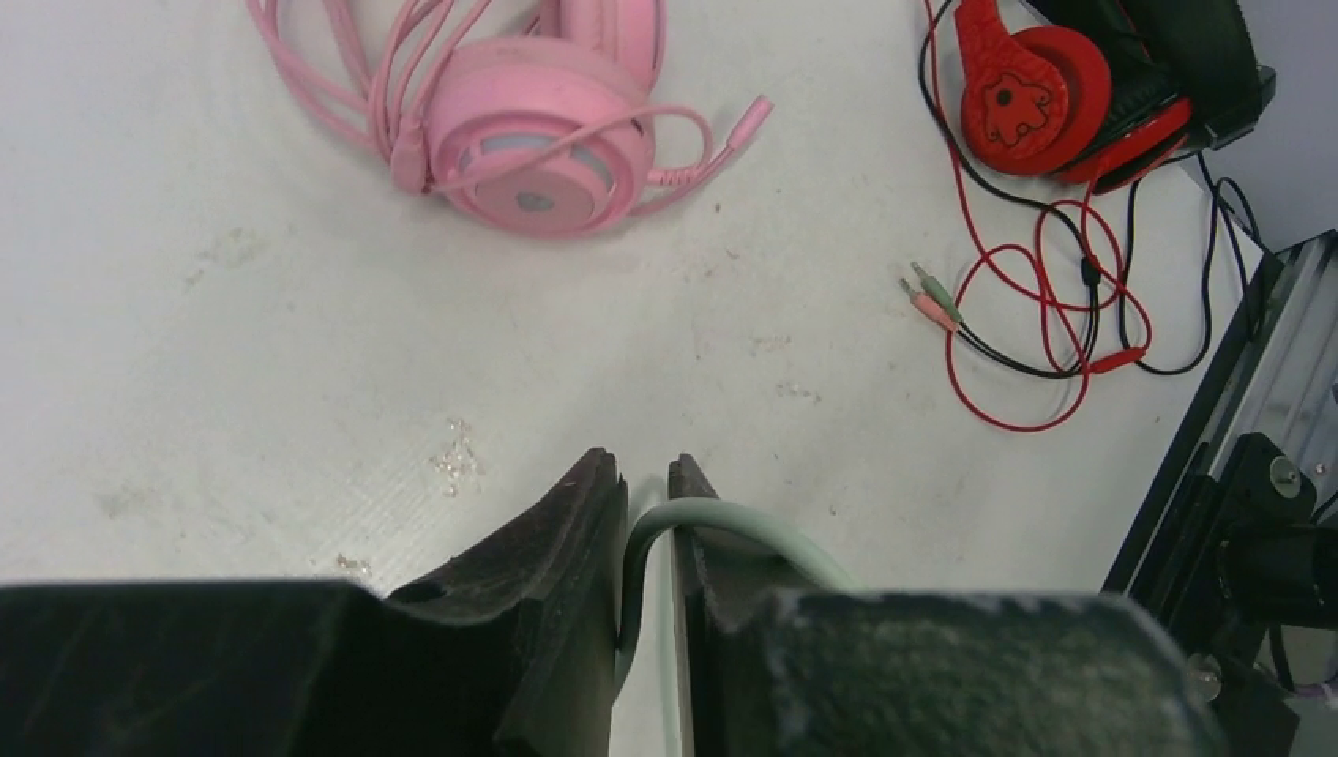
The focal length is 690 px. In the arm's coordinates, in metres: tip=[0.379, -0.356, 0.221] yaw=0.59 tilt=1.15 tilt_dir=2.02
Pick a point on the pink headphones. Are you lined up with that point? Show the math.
Pink headphones: at (523, 133)
Going straight down, the gripper lands at: (539, 514)
Error right in the image ≈ -0.024 m
Error up in the image ≈ 0.147 m
Image right, in the arm's axes = (cos(yaw), sin(yaw)) = (cos(0.59), sin(0.59)) = (0.831, 0.556)
Image up, in the arm's axes = (-sin(yaw), cos(yaw)) = (-0.556, 0.831)
Move = error right × image right + error up × image up = -0.024 × (0.831, 0.556) + 0.147 × (-0.556, 0.831) = (-0.102, 0.109) m
New position = tip + move = (0.379, -0.356) + (-0.102, 0.109) = (0.277, -0.247) m
Distance to move = √((-0.102)² + 0.109²) = 0.149 m
Lined up (within 0.02 m)? 0.149 ≥ 0.02, so no
